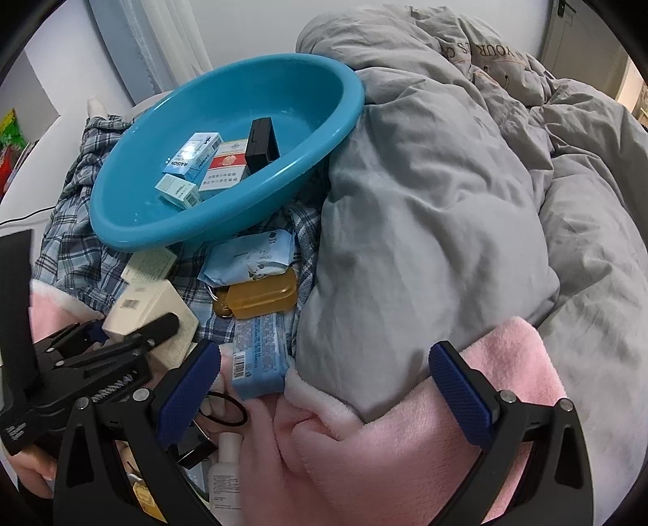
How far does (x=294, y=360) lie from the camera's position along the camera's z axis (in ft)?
0.567

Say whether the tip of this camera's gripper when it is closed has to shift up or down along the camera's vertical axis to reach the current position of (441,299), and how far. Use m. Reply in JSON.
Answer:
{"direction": "up", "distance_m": 0.020}

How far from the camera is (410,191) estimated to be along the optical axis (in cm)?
14.2

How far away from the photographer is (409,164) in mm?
149

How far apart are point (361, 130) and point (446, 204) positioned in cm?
11.6

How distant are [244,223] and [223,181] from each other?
7.8 centimetres

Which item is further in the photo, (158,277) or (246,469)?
(158,277)

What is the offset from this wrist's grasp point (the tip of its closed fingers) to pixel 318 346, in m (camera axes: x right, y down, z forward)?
(-0.004, 0.009, 0.015)

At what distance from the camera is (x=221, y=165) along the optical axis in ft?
0.873

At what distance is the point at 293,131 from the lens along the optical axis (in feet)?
1.010

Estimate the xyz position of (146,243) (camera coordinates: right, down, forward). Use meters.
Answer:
(-0.127, -0.019, 0.145)

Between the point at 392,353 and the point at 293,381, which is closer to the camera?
the point at 392,353

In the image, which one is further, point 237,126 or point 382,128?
point 237,126

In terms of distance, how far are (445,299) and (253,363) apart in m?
0.137

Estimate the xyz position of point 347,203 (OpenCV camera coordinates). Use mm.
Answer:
(17, -48, 173)

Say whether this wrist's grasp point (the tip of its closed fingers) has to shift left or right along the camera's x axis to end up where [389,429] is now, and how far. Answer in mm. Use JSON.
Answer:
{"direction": "right", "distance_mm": 28}

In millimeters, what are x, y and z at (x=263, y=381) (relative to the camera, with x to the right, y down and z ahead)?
(-42, 78, 159)

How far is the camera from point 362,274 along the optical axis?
13.5 cm

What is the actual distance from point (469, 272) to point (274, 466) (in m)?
0.167

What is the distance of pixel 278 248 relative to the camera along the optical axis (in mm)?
203

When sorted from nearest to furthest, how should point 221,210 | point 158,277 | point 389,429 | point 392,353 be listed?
1. point 389,429
2. point 392,353
3. point 221,210
4. point 158,277

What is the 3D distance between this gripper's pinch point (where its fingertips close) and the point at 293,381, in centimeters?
4.7

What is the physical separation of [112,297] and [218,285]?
18.8 cm

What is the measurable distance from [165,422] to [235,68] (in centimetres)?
44.0

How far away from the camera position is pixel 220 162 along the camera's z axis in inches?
10.58

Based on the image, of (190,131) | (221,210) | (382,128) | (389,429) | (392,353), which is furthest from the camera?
(190,131)

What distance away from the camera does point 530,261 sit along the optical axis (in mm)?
111
